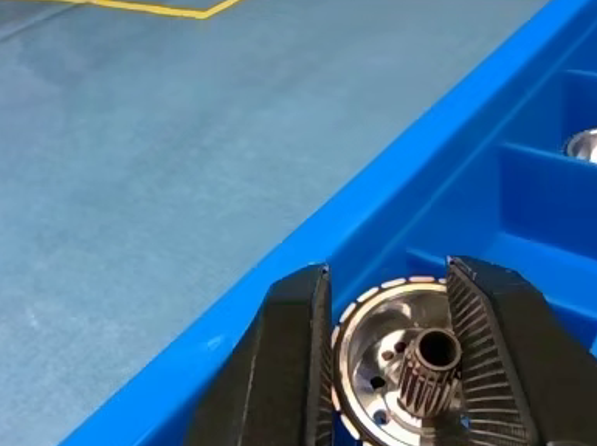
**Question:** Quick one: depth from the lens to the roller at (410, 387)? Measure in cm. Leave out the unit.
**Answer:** 10.0

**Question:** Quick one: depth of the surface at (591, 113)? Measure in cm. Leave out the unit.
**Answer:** 19.9

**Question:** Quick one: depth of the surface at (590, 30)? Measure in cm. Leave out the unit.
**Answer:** 20.9

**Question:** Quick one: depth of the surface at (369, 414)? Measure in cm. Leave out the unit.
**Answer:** 10.0

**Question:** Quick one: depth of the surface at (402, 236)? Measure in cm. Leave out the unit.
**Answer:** 15.1

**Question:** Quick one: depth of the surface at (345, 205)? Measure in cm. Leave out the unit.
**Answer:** 14.4

